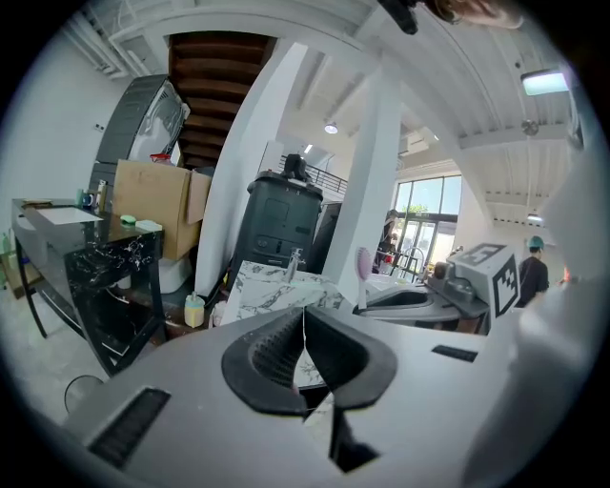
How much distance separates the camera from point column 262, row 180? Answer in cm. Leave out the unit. 90.8
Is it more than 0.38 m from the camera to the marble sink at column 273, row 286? Yep.
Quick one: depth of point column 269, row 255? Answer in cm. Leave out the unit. 97.7
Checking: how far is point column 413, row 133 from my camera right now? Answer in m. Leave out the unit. 3.652
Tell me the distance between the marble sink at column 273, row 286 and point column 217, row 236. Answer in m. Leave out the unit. 0.528
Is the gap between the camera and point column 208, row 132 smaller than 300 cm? Yep.
